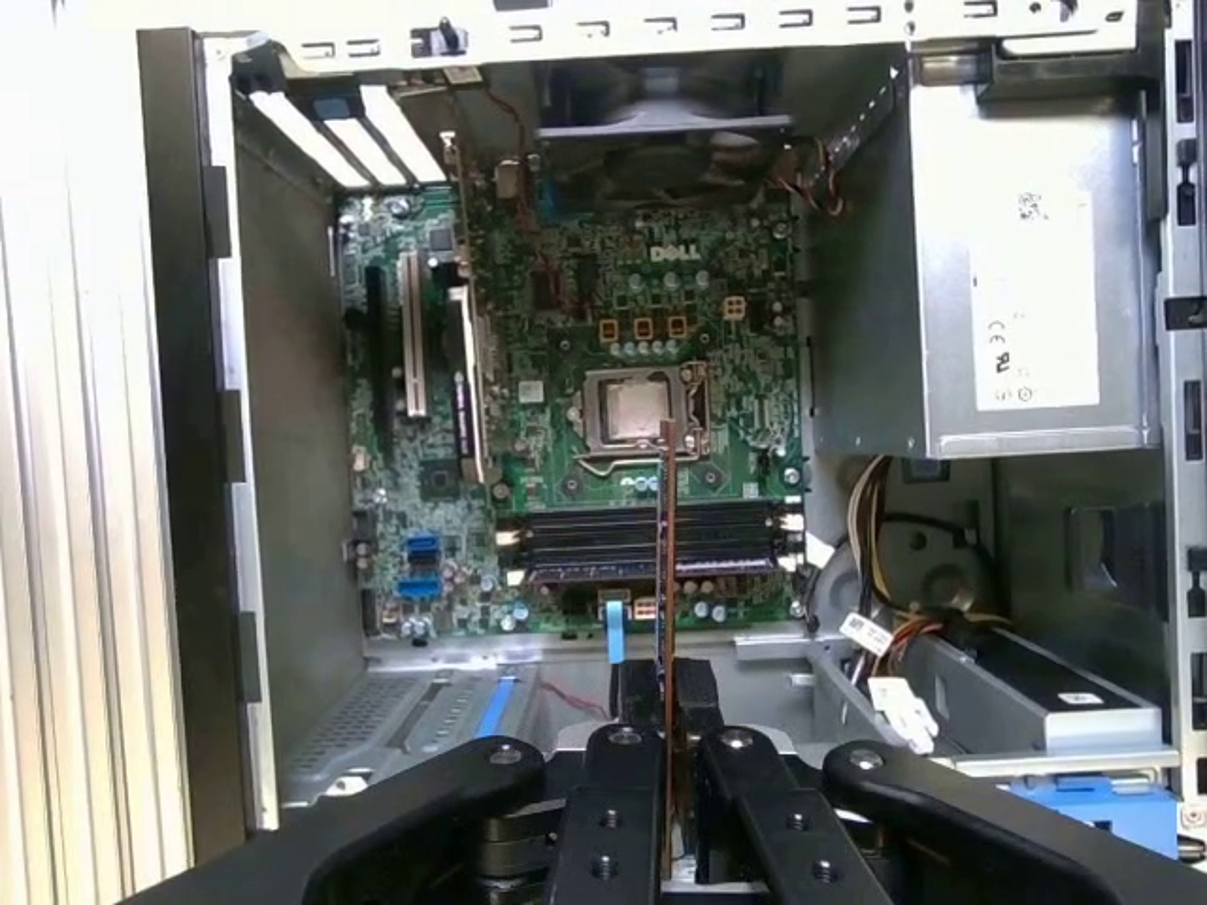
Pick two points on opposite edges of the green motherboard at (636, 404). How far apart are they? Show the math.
Physical size ≈ 24.2 cm
Opposite edges: (351, 413), (798, 400)
Size in pixels = sqrt((798 - 351)^2 + (413 - 400)^2) = 447 px
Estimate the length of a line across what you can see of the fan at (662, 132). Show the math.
Physical size ≈ 8.7 cm
Opposite edges: (540, 135), (789, 129)
Size in pixels = sqrt((789 - 540)^2 + (135 - 129)^2) = 249 px
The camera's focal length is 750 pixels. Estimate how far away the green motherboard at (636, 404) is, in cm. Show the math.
Distance from the camera = focal length * physical size / size in pixels = 750 * 24.2 / 447 = 40.6 cm
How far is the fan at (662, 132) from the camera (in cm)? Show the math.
Distance from the camera = focal length * physical size / size in pixels = 750 * 8.7 / 249 = 26.2 cm
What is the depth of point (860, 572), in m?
0.407
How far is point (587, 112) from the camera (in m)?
0.262
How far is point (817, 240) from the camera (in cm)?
38.2
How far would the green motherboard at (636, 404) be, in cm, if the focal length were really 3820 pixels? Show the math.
Distance from the camera = focal length * physical size / size in pixels = 3820 * 24.2 / 447 = 206.8 cm
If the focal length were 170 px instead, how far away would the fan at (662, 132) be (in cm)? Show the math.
Distance from the camera = focal length * physical size / size in pixels = 170 * 8.7 / 249 = 5.9 cm
